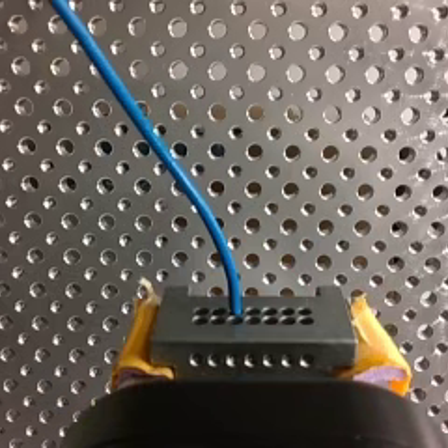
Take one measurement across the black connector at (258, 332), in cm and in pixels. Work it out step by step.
True size ≈ 4.0 cm
Opposite edges: (154, 332), (353, 332)
Apparent size = 353 - 154 = 199 px
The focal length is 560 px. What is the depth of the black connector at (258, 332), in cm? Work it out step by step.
Depth = focal length · true size / apparent size = 560 · 4.0 / 199 = 11.3 cm
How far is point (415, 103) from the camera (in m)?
0.29
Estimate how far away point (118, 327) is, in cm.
32.4
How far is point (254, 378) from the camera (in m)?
0.11
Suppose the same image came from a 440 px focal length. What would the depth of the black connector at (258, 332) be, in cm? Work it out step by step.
Depth = focal length · true size / apparent size = 440 · 4.0 / 199 = 8.8 cm
